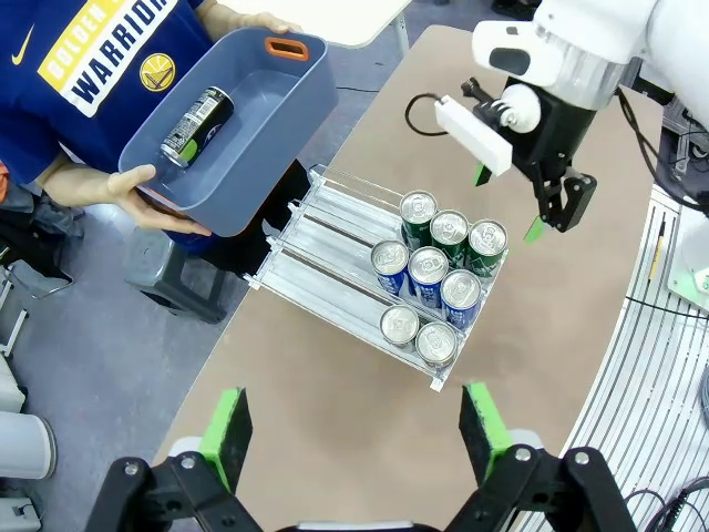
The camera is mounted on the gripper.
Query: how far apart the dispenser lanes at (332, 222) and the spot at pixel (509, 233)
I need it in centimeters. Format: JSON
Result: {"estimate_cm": 30.9}
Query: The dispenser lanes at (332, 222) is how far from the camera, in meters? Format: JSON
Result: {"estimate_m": 0.711}
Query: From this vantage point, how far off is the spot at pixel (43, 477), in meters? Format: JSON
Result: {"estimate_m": 1.493}
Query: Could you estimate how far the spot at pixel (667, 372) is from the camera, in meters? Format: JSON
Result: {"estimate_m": 0.606}
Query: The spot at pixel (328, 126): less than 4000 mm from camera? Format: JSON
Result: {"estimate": true}
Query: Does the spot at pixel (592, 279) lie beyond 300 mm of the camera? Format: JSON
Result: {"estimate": true}
